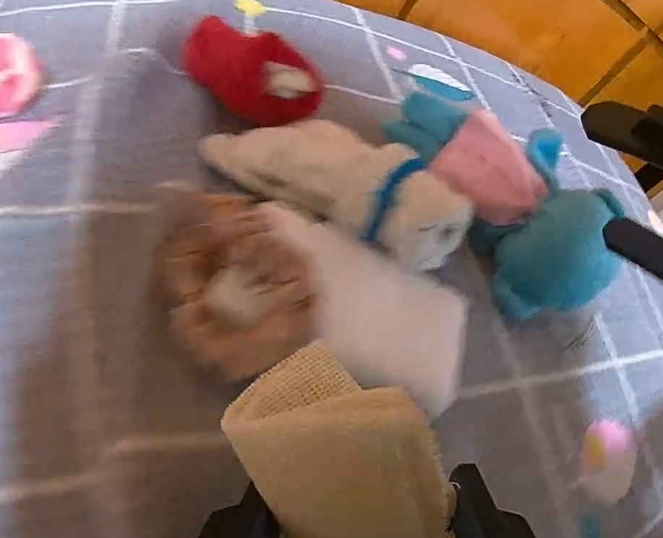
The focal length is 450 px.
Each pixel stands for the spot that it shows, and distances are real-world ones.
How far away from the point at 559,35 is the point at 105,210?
23.48 inches

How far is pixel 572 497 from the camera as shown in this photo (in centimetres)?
17.1

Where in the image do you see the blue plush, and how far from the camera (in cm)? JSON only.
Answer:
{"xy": [550, 256], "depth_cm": 20.2}

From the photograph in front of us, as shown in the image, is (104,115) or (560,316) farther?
(560,316)

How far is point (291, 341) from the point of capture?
0.141 m

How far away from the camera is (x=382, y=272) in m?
0.179

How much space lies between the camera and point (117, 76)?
0.211m

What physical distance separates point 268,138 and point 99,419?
14.0 cm

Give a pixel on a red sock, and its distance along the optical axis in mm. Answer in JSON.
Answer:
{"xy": [255, 70], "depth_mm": 201}

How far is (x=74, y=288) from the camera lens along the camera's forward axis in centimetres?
14.2

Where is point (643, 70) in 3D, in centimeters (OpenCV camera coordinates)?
(50.1, -36.9, 55.8)

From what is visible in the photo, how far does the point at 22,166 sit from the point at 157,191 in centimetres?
6.9

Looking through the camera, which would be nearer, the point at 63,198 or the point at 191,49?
the point at 63,198

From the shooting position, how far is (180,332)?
0.146 metres

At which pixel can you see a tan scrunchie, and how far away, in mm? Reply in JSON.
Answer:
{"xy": [233, 286], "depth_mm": 148}

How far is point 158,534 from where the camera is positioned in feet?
0.355

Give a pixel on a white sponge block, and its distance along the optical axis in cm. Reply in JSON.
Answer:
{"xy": [384, 314], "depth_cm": 16.7}

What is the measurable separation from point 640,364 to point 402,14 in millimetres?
422

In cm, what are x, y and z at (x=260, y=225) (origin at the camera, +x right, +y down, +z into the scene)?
(-2.5, -1.6, 15.4)

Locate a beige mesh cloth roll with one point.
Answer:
[348,466]

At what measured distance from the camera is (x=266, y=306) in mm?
145

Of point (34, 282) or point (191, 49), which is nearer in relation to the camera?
point (34, 282)
